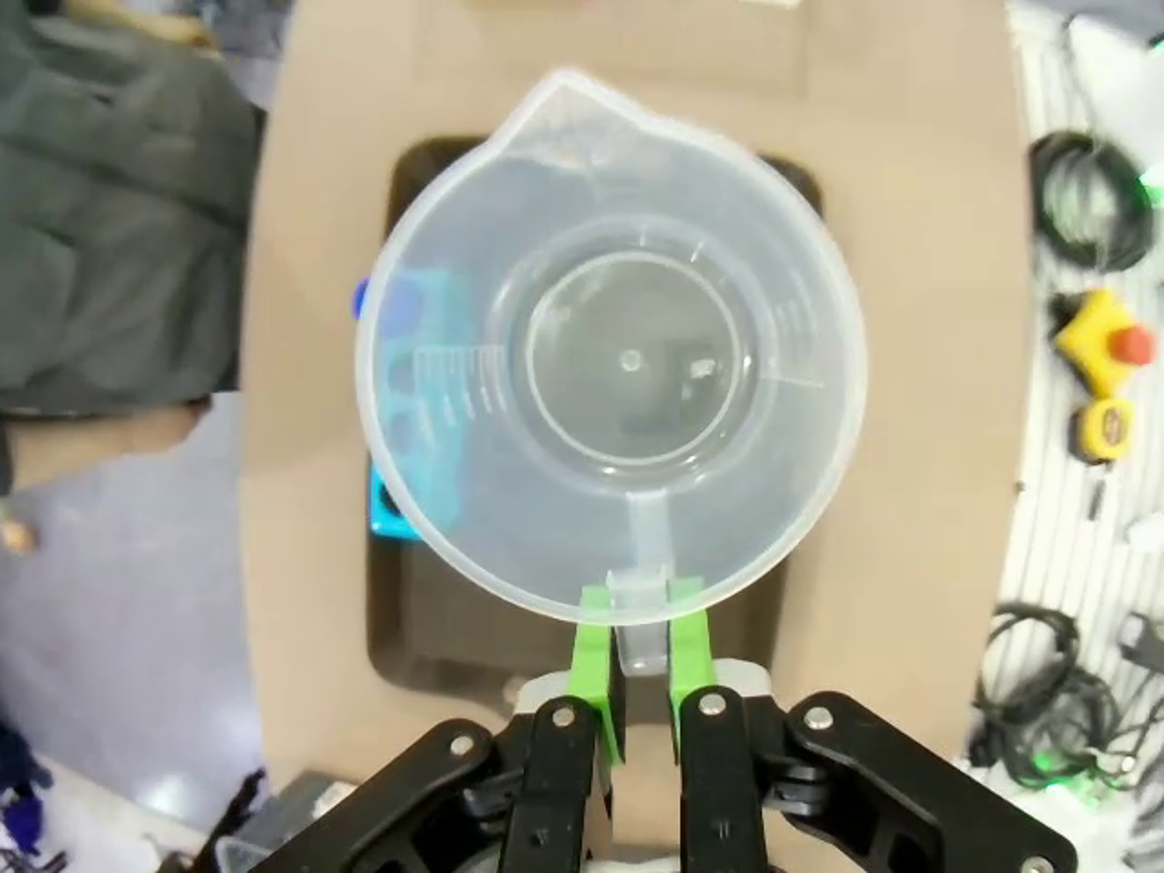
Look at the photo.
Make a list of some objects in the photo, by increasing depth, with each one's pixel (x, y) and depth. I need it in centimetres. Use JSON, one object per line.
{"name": "dark brown tray", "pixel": [430, 628], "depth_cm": 47.3}
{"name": "coiled black cable", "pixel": [1063, 164], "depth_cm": 48.7}
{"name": "yellow tape measure", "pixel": [1101, 430], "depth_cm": 49.6}
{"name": "coiled black cable", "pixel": [1063, 722], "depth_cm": 55.4}

